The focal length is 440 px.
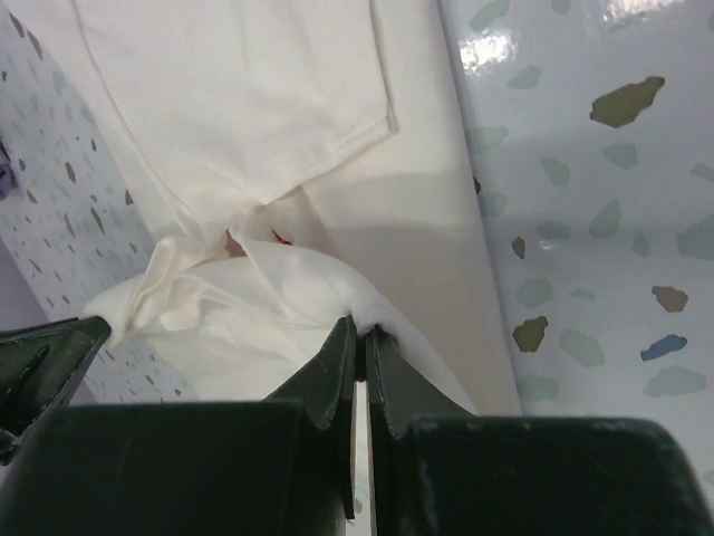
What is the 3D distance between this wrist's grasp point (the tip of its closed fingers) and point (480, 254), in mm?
58

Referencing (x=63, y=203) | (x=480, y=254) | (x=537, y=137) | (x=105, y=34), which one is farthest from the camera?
(x=63, y=203)

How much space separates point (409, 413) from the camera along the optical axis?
0.073 meters

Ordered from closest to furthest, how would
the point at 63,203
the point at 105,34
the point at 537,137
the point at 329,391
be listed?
the point at 329,391, the point at 537,137, the point at 105,34, the point at 63,203

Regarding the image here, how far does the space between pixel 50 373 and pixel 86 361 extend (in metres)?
0.021

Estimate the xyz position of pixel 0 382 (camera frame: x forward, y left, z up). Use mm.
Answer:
(256, 216, -63)

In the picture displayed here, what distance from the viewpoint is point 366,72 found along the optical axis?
16.6 cm

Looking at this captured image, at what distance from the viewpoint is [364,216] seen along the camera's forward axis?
0.641 ft

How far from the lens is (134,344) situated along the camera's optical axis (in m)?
0.469

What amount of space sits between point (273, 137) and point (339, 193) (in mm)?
40

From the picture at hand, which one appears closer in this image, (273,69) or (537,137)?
(537,137)

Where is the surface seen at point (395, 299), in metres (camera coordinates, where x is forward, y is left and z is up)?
(0.203, -0.014, -0.011)

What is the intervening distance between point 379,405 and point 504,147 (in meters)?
0.113

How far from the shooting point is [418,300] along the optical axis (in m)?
0.196

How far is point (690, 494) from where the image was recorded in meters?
0.030

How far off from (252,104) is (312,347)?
123 mm

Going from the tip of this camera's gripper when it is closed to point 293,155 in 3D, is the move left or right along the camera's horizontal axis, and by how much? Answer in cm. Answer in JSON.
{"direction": "left", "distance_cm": 3.1}

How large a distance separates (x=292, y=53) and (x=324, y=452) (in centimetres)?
17.7

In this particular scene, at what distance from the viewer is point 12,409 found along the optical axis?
10.26 inches

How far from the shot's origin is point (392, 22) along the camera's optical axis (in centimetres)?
15.6

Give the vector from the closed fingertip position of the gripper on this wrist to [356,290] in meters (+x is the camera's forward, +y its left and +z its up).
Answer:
(0.005, 0.002, 0.012)

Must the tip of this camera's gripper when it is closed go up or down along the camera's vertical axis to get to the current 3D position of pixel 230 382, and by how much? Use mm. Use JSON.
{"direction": "down", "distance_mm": 53}

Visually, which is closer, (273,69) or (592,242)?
(592,242)

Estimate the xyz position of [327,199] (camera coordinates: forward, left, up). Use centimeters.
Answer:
(20.2, 1.8, 3.5)

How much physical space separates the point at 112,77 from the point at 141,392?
0.410m

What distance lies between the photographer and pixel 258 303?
0.212m

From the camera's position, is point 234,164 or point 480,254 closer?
point 480,254
